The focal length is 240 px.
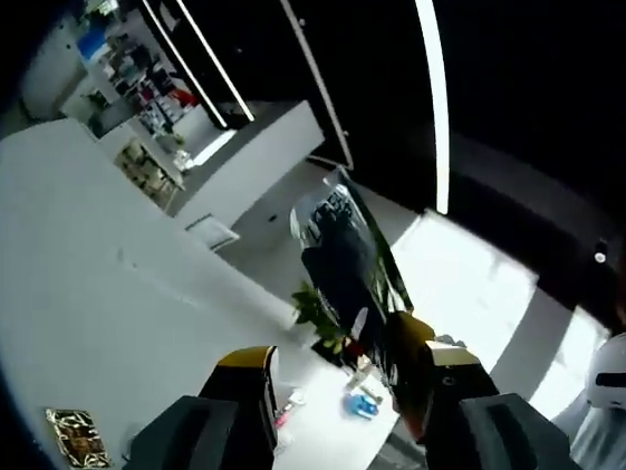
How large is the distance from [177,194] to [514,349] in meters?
4.25

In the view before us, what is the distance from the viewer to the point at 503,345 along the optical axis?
5.479 feet

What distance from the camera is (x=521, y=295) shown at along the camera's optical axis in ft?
6.04

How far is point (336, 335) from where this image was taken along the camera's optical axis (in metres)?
1.03

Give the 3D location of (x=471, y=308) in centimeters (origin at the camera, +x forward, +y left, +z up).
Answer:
(202.4, -167.5, -78.3)

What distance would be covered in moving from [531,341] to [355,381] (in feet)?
7.19

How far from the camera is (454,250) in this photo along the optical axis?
95.19 inches

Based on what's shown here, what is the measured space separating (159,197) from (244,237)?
1516 mm

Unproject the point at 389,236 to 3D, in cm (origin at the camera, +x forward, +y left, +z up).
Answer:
(271.6, -91.4, -1.0)

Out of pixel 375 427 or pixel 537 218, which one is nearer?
pixel 375 427

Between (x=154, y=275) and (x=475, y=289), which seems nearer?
(x=154, y=275)

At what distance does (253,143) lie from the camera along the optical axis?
2.57 metres

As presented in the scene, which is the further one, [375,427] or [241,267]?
[241,267]

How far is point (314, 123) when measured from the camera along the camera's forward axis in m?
2.88

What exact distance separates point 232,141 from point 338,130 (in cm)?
133.7

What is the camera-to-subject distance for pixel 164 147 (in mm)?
3206

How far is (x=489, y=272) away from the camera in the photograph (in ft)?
6.99
